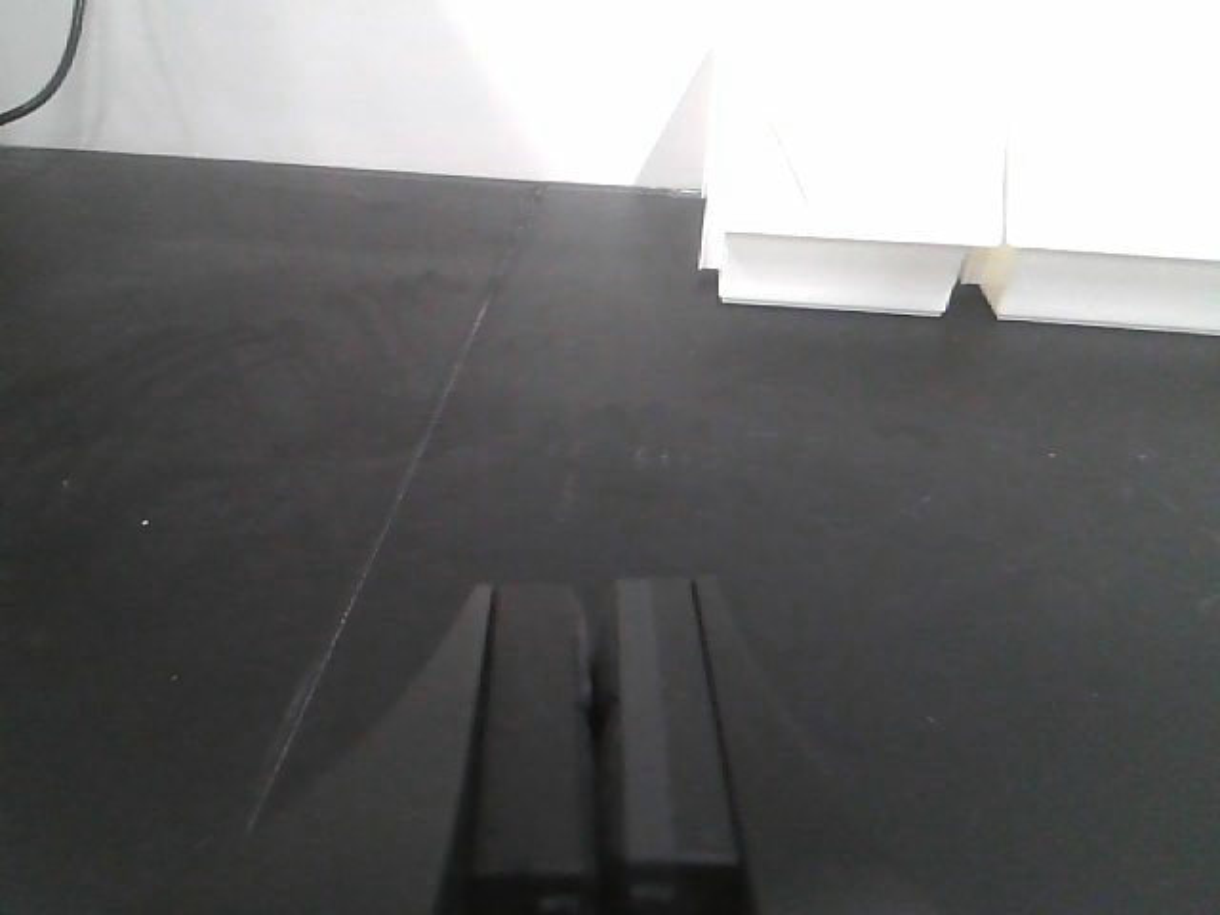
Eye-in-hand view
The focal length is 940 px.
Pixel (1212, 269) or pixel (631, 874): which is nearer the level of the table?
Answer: pixel (1212, 269)
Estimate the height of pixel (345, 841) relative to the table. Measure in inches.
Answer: 6.9
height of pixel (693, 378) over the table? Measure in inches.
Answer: 0.0
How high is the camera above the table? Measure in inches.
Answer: 9.4
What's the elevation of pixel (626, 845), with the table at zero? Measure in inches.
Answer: 6.7
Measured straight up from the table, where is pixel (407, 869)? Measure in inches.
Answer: 7.0
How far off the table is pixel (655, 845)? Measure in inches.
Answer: 6.8
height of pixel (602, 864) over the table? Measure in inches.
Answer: 6.6
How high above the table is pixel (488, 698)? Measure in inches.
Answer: 6.5
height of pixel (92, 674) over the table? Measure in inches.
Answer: 0.0
